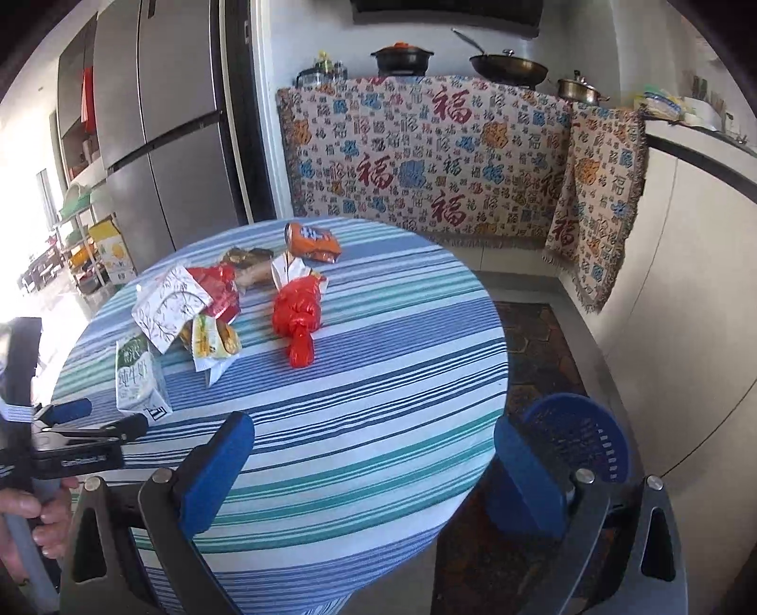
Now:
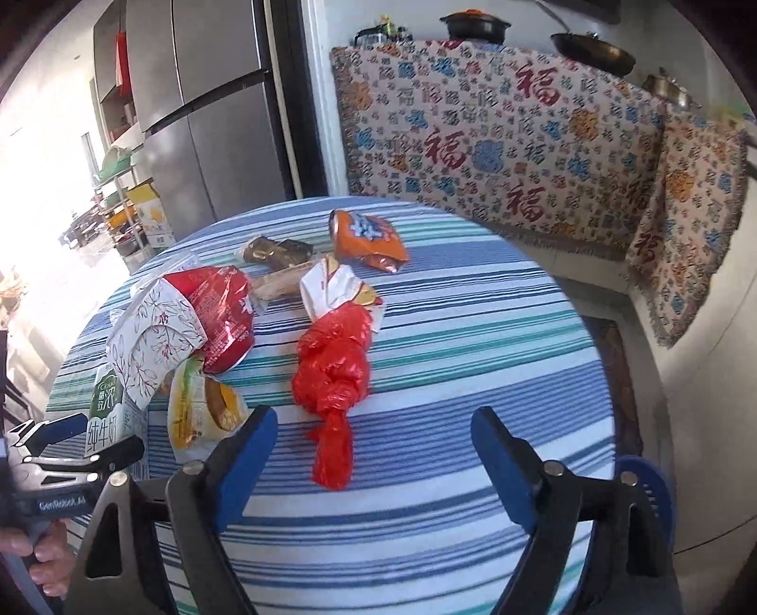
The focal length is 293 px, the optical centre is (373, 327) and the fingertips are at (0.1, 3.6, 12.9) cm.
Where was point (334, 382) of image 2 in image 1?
[298, 313]
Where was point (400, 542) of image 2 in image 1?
[351, 403]
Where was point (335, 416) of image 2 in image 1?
[300, 329]
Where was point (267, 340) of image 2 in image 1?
[248, 310]
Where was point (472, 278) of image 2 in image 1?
[390, 259]
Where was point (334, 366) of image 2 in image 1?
[298, 304]
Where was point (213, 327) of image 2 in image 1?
[214, 295]
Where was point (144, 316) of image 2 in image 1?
[168, 286]
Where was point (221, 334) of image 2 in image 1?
[220, 300]
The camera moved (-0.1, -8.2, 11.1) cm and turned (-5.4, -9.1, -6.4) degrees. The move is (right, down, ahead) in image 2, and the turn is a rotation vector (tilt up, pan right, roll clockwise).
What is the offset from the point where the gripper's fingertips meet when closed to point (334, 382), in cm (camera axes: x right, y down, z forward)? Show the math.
Match in image 1: (298, 313)
Lens distortion: small
With the camera's turn undone = (298, 313) rotated by (5.4, 9.1, 6.4) degrees = (349, 280)
Disparity in y = 280 − 382 = -102 px
Pixels from centre = 280 − 327 = -47 px
Depth = (focal length × move down − pixels from centre × move ahead) / disparity = (293 × (-8.2) − (-47) × 11.1) / (-102) = (-2402.6 − (-521.7)) / (-102) = -1880.9 / (-102) = 18.4 cm
Right of the camera ≈ -2.5 cm
Down from the camera ≈ 3.6 cm
Offset = (right, down, depth) − fingertips = (-2.5, 3.6, 18.4) − (0.1, 3.6, 12.9) = (-2.6, 0.0, 5.5) cm
If I closed now, would that point be between the fingertips? no
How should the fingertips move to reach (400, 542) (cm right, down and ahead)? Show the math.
Match in image 1: (351, 403)
Lens distortion: too large to triangulate
Depth by eye ≈ 13.4 cm
Right of the camera ≈ 1.6 cm
Down from the camera ≈ 12.3 cm
Offset = (right, down, depth) − fingertips = (1.6, 12.3, 13.4) − (0.1, 3.6, 12.9) = (1.5, 8.7, 0.5) cm
If I closed now, would that point be between the fingertips? no
